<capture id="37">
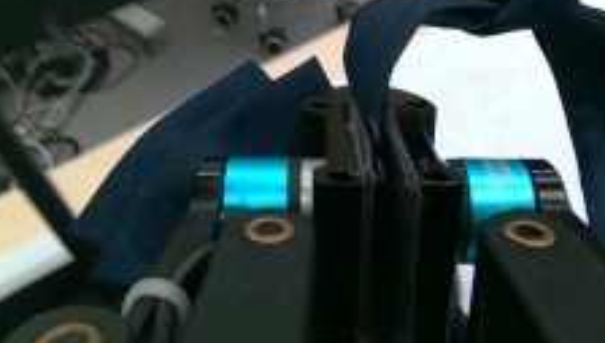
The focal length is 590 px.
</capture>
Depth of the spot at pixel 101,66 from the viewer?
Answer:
approximately 162cm
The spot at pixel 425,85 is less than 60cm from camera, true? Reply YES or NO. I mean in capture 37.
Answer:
YES
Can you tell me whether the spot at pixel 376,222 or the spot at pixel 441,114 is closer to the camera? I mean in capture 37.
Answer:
the spot at pixel 376,222
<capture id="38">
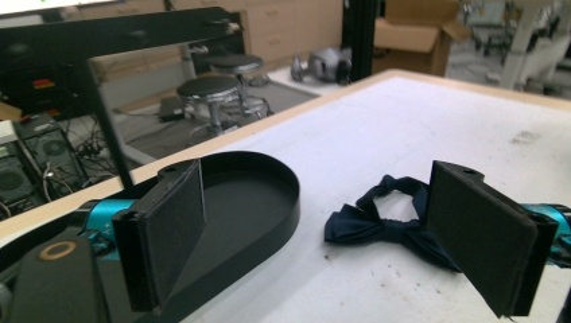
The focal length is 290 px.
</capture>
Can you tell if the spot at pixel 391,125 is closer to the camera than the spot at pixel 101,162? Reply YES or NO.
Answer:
YES
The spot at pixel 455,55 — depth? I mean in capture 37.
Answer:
approximately 41cm
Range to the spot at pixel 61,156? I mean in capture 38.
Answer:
approximately 138cm
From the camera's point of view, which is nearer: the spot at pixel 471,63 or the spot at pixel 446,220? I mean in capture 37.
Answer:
the spot at pixel 446,220
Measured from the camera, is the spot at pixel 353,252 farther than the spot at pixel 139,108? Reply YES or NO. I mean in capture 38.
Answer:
NO
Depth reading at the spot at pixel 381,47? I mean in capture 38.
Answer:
approximately 210cm
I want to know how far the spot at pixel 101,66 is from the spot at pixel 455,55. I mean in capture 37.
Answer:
approximately 140cm
